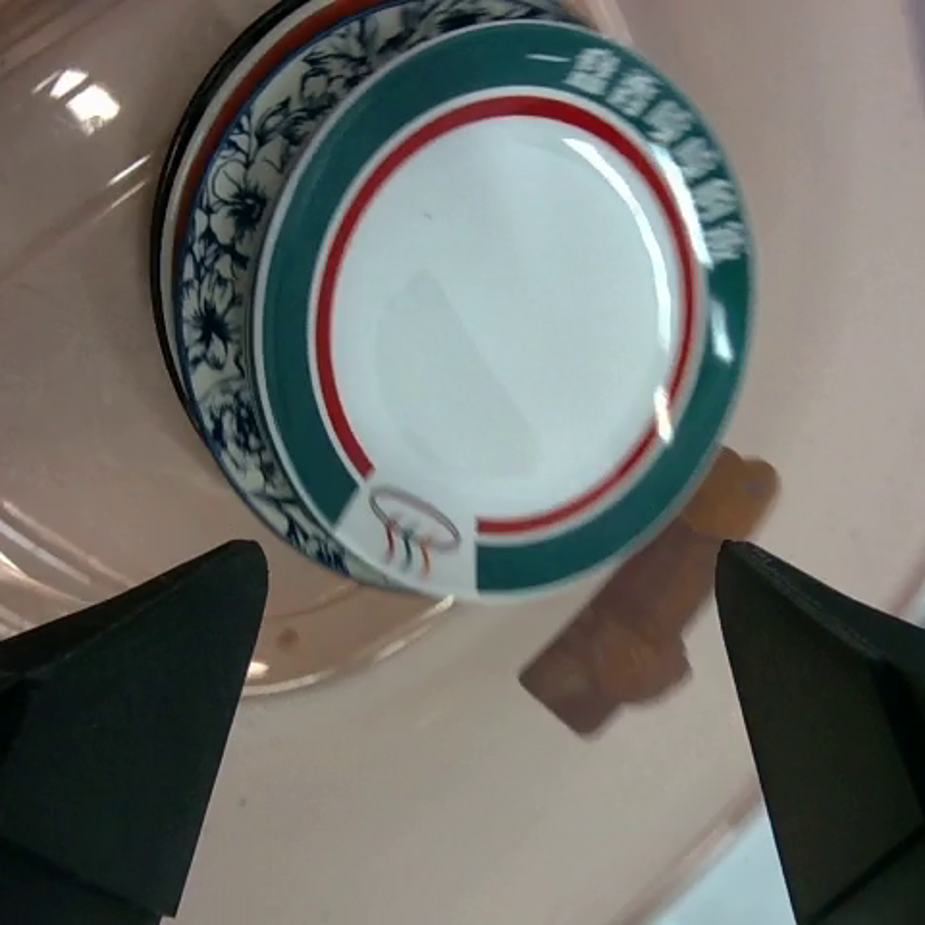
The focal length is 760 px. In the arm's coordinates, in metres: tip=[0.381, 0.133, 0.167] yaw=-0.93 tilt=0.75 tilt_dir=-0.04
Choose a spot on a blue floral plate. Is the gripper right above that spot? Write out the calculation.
Blue floral plate: at (218, 357)
Going straight down, the gripper lands at: (318, 426)
Error right in the picture ≈ -0.025 m
Error up in the picture ≈ 0.023 m
Picture right, in the arm's axes = (cos(yaw), sin(yaw)) = (cos(-0.93), sin(-0.93)) = (0.598, -0.802)
Picture up, in the arm's axes = (-sin(yaw), cos(yaw)) = (0.802, 0.598)
Move = error right · picture right + error up · picture up = -0.025 · (0.598, -0.802) + 0.023 · (0.802, 0.598) = (0.003, 0.034) m
New position = tip + move = (0.381, 0.133) + (0.003, 0.034) = (0.384, 0.167) m
Distance to move = √(0.003² + 0.034²) = 0.034 m
Lined up (within 0.02 m)? 0.034 ≥ 0.02, so no
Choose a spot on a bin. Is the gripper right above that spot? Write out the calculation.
Bin: at (860, 232)
Going straight down, the gripper lands at: (318, 426)
Error right in the picture ≈ 0.330 m
Error up in the picture ≈ 0.057 m
Picture right, in the arm's axes = (cos(yaw), sin(yaw)) = (cos(-0.93), sin(-0.93)) = (0.598, -0.802)
Picture up, in the arm's axes = (-sin(yaw), cos(yaw)) = (0.802, 0.598)
Move = error right · picture right + error up · picture up = 0.330 · (0.598, -0.802) + 0.057 · (0.802, 0.598) = (0.243, -0.231) m
New position = tip + move = (0.381, 0.133) + (0.243, -0.231) = (0.624, -0.098) m
Distance to move = √(0.243² + (-0.231)²) = 0.335 m
Lined up (within 0.02 m)? 0.335 ≥ 0.02, so no
